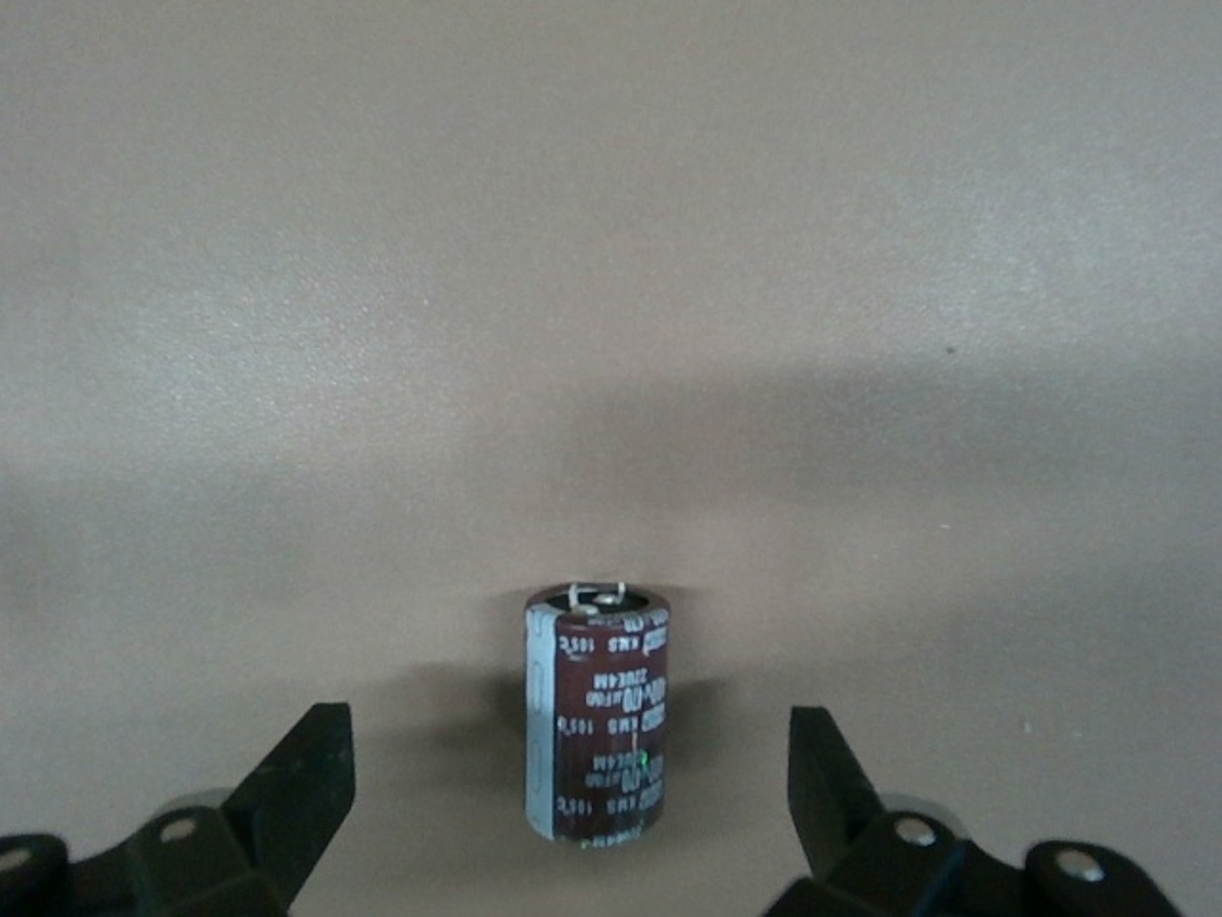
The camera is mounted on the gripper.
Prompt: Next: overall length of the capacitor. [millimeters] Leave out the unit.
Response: 52

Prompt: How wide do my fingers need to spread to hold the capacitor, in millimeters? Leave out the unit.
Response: 27

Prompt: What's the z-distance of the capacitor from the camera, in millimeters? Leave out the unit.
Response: 141

